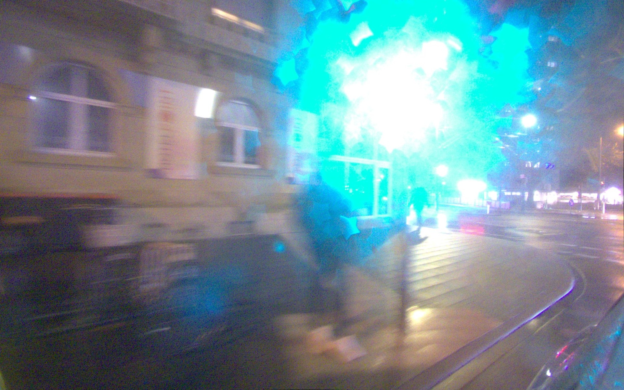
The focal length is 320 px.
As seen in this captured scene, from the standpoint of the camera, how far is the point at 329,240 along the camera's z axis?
8.48 m

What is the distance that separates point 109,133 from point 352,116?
230 inches

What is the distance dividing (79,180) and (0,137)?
1.34 metres

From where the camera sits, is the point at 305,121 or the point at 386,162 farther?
the point at 386,162

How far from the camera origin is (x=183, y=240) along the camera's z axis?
752 cm

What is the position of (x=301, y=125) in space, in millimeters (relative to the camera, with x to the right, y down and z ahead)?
(-184, -1941, 9938)

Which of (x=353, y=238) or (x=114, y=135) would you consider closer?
(x=114, y=135)

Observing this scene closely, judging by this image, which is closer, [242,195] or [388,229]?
[242,195]

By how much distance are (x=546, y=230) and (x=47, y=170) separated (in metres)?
17.3

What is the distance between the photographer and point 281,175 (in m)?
9.50

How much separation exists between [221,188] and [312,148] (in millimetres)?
3259

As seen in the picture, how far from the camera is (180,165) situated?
768 cm

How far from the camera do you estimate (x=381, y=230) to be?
36.4 feet

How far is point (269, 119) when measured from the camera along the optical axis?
9215 mm

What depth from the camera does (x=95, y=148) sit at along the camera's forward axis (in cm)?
685

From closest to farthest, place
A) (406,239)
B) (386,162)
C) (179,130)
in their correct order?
1. (179,130)
2. (406,239)
3. (386,162)

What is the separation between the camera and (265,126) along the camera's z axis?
30.1 feet

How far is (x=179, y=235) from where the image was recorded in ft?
25.2

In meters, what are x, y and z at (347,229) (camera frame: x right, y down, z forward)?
(1.33, 1.25, 10.84)

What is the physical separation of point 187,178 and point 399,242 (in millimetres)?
5826

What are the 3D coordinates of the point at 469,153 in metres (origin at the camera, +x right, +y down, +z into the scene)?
(32.75, -7.41, 65.48)

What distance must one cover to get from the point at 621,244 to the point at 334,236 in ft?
29.0

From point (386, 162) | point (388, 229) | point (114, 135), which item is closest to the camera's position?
point (114, 135)
